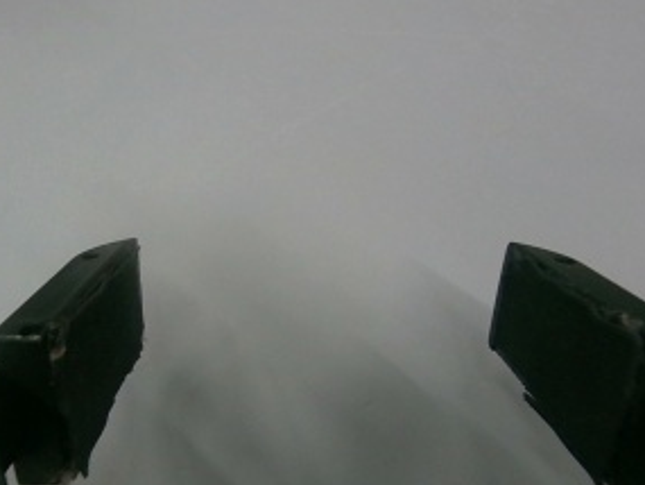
The estimated depth of the spot at pixel [444, 325] from the camera is 139 mm.
In this image, the depth of the spot at pixel [118, 309] is roughly 81 mm.
The z-distance from the camera to the spot at pixel [57, 184] is 148 mm.
The Euclidean distance from the spot at pixel [116, 277] to the spot at pixel [173, 477] measures 53 mm.
Measured point to point, the spot at pixel [57, 184] and the spot at pixel [555, 173] are 169 mm apart.
The camera sees the spot at pixel [136, 273] at a depth of 90 mm.
Of the spot at pixel [116, 277] and the spot at pixel [173, 477], the more distant from the viewpoint is the spot at pixel [173, 477].
The spot at pixel [555, 173] is at a depth of 183 mm.
